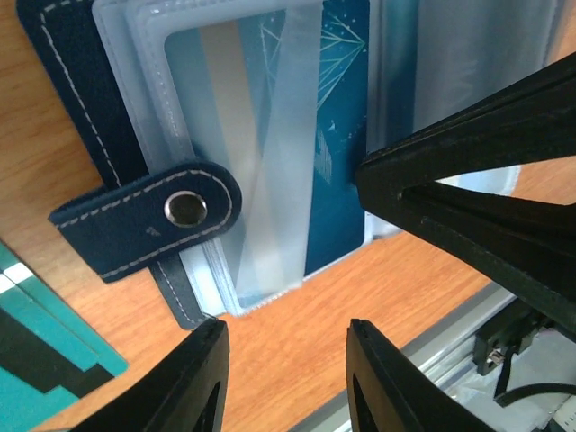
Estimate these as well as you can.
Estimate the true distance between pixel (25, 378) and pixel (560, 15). 7.8 in
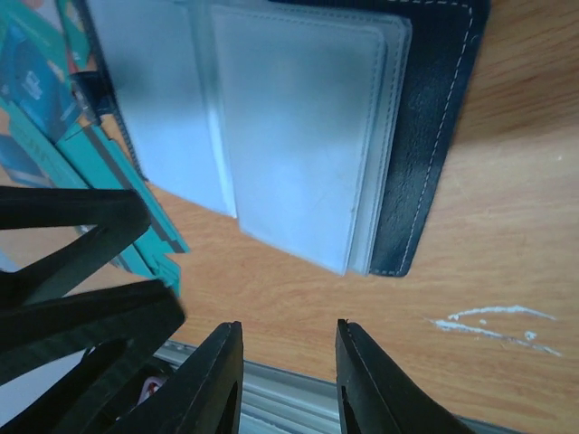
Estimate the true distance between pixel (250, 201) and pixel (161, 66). 2.6 in
